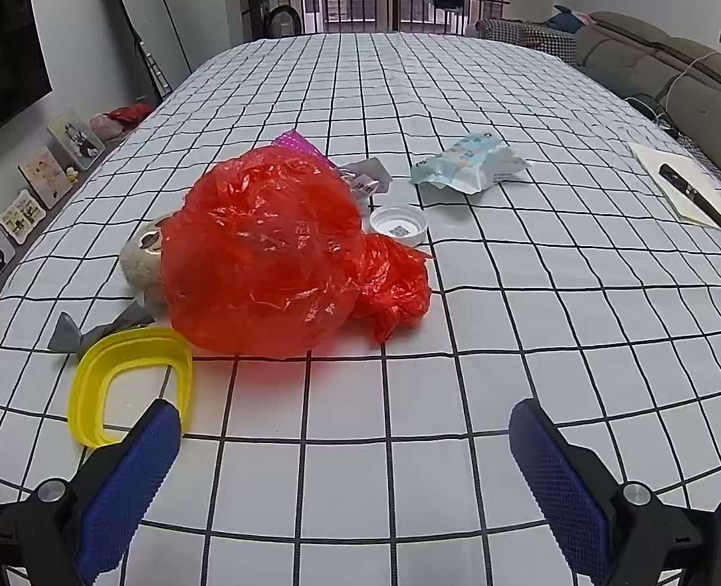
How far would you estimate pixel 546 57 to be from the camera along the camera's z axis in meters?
0.821

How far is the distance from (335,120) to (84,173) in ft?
4.065

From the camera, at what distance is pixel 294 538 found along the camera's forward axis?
145 mm

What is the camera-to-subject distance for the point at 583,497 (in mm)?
66

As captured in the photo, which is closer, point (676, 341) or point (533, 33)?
point (676, 341)

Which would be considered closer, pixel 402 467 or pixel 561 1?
pixel 402 467

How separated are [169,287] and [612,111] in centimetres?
70.6

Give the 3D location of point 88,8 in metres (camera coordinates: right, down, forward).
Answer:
(-1.190, -1.277, 1.174)

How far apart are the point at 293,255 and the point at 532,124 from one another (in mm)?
429

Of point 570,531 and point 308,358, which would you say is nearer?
point 570,531

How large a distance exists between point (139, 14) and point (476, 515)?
219.3 cm

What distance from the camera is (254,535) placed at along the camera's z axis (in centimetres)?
14.5

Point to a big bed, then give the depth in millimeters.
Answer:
(476, 312), 233 millimeters

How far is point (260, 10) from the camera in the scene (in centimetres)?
251.7

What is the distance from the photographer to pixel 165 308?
0.230 metres

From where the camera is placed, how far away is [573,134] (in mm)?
442

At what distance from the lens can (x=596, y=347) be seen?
0.212 m

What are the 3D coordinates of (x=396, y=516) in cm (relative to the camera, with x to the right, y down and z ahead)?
(1.6, 9.3, 15.2)
